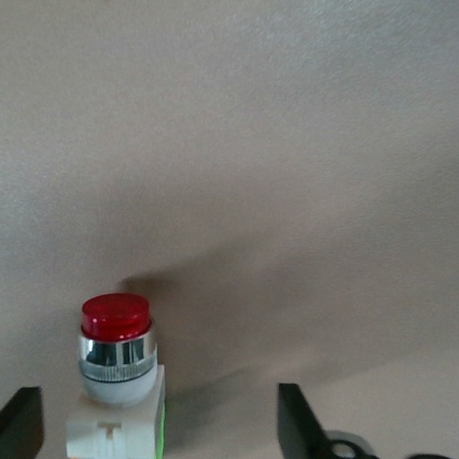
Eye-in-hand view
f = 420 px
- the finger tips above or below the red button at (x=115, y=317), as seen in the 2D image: below
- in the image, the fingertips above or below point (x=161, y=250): below
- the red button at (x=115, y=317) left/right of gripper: left
